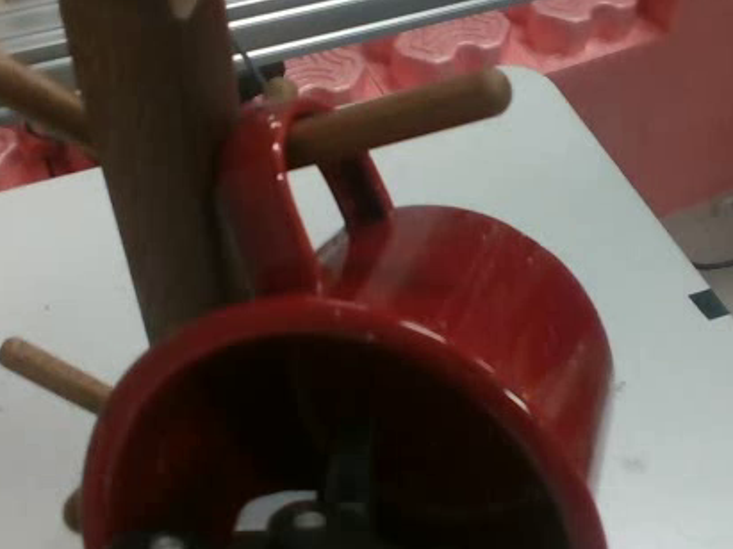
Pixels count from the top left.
**Question:** How far does the spot at <95, 79> lie from the point of view of this shot in cm?
**Answer:** 19.3

**Question:** Need the farther of the spot at <557, 77> and the post @ <159, 122> from the camera.
**Answer:** spot at <557, 77>

**Question:** What's the camera's distance to the spot at <719, 434> in cm?
**Answer:** 49.1

**Question:** How far from the camera would you say the peg @ <400, 118> is in cm?
**Answer:** 19.6

